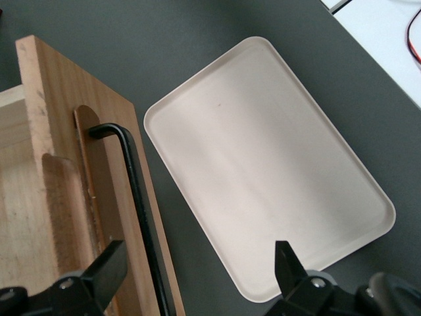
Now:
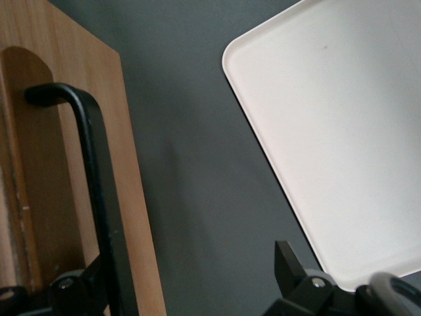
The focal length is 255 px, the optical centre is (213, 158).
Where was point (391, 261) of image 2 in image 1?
hidden
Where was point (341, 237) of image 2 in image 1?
[248, 256]
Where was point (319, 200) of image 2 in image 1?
[228, 226]
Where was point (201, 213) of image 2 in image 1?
hidden
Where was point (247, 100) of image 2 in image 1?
[165, 151]
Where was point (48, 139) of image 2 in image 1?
moved
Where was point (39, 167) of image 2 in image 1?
moved
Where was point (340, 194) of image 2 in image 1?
[243, 219]
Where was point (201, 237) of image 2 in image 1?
hidden
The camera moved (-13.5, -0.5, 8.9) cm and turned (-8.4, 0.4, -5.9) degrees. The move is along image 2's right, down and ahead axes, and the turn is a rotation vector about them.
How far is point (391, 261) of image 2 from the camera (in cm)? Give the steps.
In image 1: hidden, so can't triangulate
Depth ~ 33.7 cm
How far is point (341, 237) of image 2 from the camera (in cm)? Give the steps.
In image 1: (248, 256)
Lens distortion: small
Without the rotation = (248, 256) rotated by (8.4, -0.4, 5.9) degrees = (237, 218)
Disparity in x = 237 - 341 = -104 px
Pixels from centre = 237 - 213 = 24 px
Depth = (focal length * move right - pixels from centre * move ahead) / disparity = (255 * (-13.5) - 24 * 8.9) / (-104) = (-3442.5 - 213.6) / (-104) = -3656.1 / (-104) = 35.2 cm
